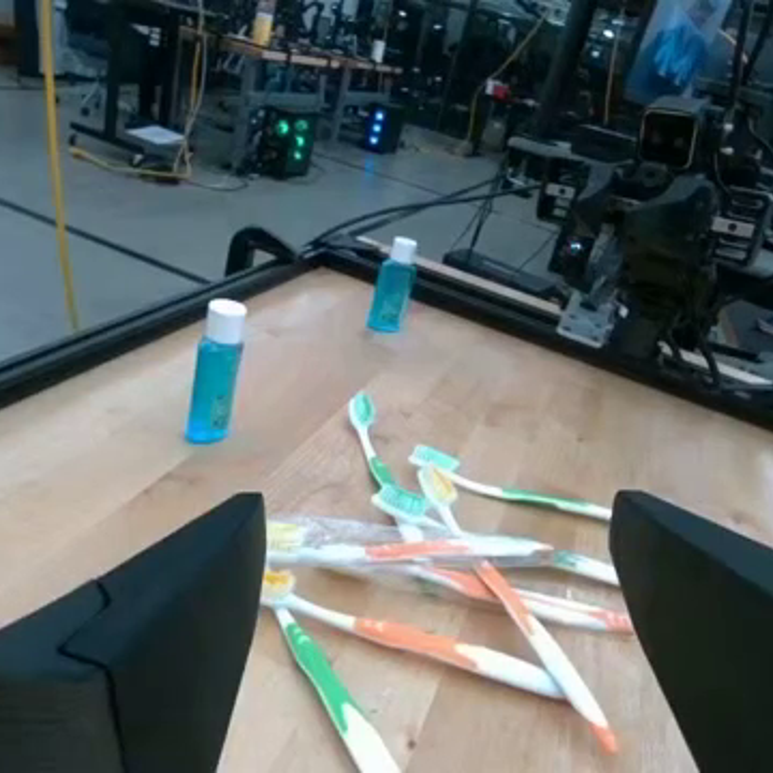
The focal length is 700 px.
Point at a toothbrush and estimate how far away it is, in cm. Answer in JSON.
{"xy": [477, 658], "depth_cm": 32.8}
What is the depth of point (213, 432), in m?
0.443
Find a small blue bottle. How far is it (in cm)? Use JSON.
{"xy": [224, 333], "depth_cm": 41.4}
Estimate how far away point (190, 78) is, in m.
4.868
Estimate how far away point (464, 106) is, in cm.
526.0
